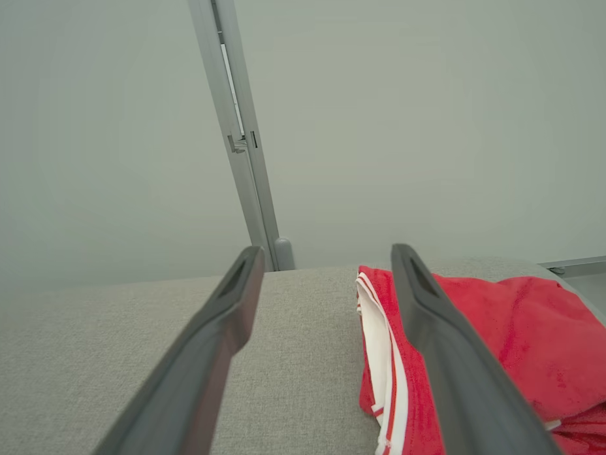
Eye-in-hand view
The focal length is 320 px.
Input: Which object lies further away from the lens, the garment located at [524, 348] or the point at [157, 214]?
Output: The point at [157, 214].
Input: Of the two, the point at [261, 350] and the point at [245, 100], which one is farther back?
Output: The point at [245, 100].
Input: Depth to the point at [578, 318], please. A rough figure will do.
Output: 25 cm.
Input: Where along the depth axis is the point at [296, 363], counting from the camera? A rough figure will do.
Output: 30 cm.
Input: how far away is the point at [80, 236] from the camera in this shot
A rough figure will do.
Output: 75 cm.
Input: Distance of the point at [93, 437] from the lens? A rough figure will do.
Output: 26 cm.
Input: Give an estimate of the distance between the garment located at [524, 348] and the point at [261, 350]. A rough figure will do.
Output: 23 cm.
